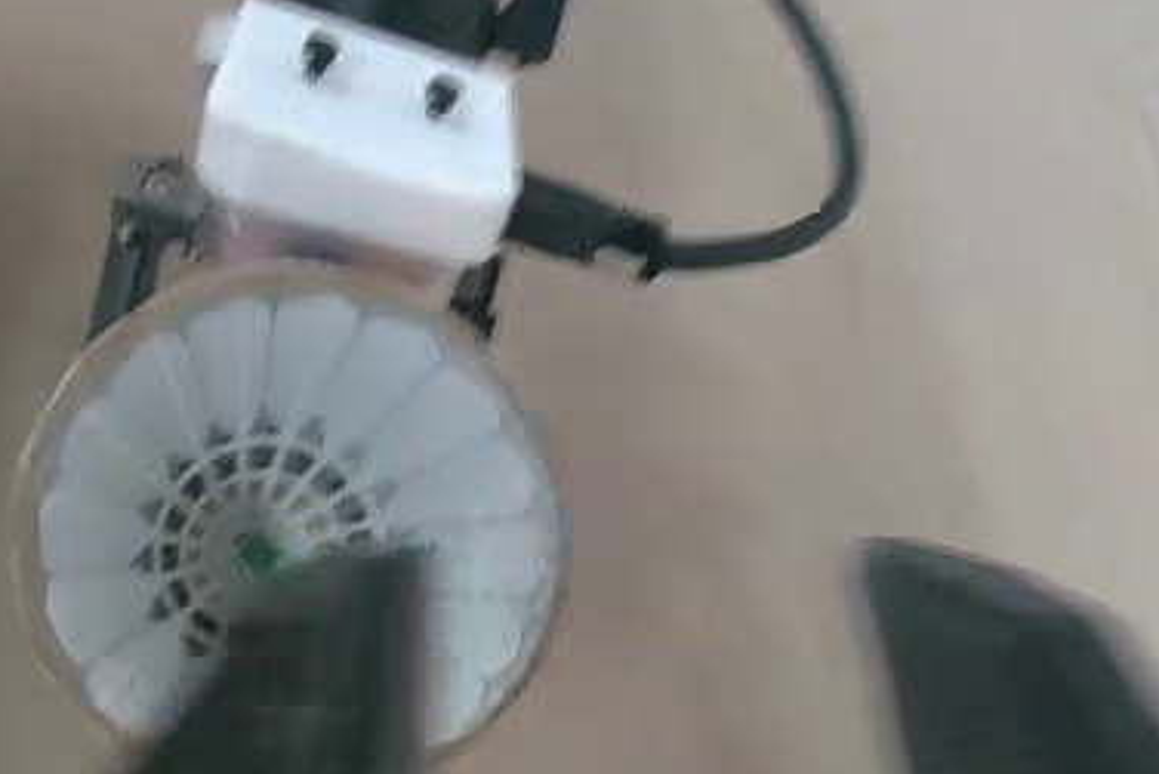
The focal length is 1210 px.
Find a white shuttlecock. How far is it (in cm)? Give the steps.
Location: (272, 414)
Edge pixels: (22, 494), (558, 511)
Size in pixels = sqrt((558 - 22)**2 + (511 - 494)**2) = 536 px
Physical size ~ 6.3 cm
Depth = focal length * physical size / size in pixels = 1210 * 6.3 / 536 = 14.2 cm
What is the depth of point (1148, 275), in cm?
50.6
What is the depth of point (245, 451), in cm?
13.3
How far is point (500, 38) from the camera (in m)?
0.237
